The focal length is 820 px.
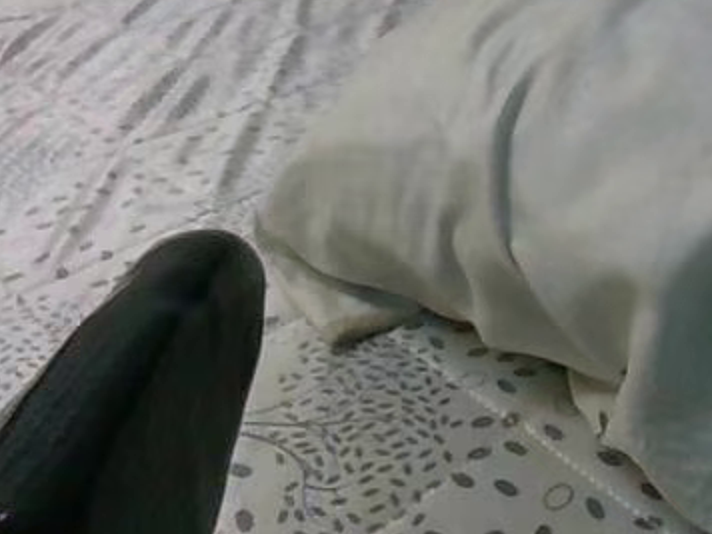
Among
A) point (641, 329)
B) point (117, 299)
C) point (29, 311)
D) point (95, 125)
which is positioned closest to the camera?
point (117, 299)

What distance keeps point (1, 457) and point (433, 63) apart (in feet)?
0.81

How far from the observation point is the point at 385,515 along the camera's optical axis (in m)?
0.27

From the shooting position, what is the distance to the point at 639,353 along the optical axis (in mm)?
224

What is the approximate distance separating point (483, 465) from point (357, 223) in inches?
3.97

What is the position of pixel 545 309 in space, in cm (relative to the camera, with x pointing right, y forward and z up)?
(6.0, 25.2, -1.3)

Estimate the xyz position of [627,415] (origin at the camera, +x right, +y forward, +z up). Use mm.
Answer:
(82, 239, -45)

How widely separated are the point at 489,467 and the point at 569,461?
0.03m

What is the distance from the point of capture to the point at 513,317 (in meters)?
0.27

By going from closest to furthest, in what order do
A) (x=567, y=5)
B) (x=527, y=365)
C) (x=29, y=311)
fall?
(x=567, y=5)
(x=527, y=365)
(x=29, y=311)

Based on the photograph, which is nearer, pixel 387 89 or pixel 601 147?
pixel 601 147

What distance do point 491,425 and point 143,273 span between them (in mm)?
228

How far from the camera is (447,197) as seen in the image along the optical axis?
27.1 centimetres

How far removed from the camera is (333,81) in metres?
0.57

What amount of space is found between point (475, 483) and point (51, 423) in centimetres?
22.8

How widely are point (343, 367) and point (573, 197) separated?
0.13 meters

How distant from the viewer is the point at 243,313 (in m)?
0.10

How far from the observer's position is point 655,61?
0.770 ft

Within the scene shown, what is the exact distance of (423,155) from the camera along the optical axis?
0.28m

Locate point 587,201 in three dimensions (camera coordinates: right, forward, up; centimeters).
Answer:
(6.8, 23.3, 2.0)

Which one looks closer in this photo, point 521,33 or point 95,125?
point 521,33

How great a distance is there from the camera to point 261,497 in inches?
11.15

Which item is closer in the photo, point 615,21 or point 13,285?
point 615,21
